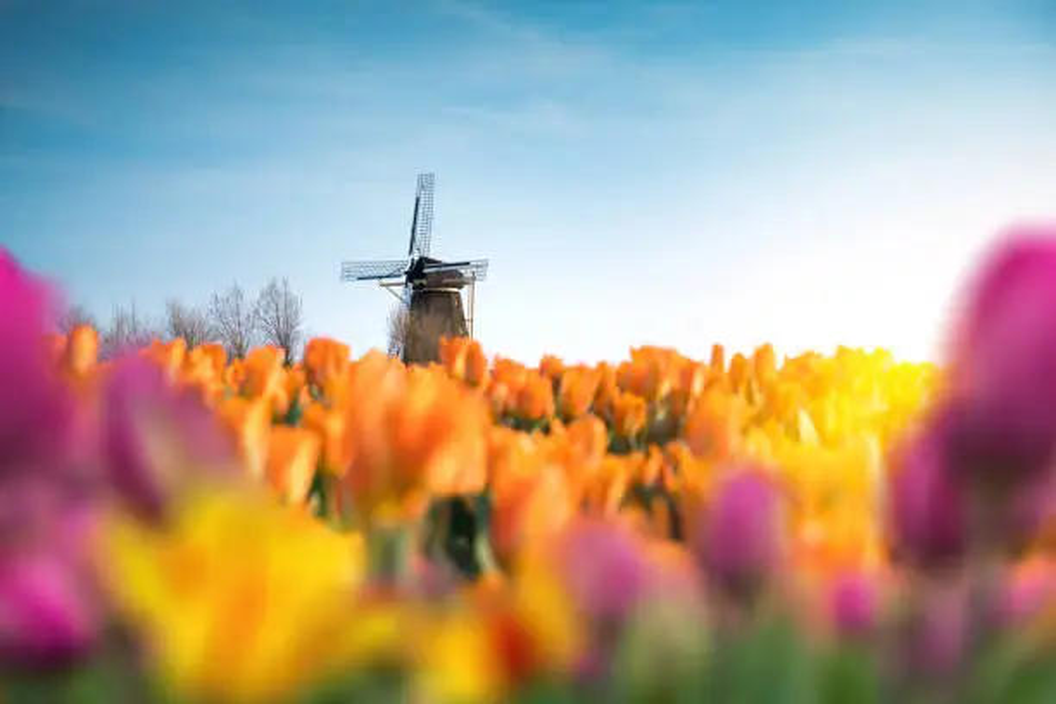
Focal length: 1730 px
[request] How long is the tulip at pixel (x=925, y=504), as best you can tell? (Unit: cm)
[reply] 6.1
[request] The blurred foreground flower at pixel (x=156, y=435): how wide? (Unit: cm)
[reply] 5.0
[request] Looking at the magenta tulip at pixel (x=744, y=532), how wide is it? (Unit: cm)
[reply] 4.1
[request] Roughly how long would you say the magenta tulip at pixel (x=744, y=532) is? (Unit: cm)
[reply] 5.9
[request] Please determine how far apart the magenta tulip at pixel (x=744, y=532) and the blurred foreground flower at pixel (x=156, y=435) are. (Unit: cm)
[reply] 27.8
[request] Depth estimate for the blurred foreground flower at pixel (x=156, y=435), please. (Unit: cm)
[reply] 75.0
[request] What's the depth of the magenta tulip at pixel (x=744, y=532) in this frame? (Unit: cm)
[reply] 82.0
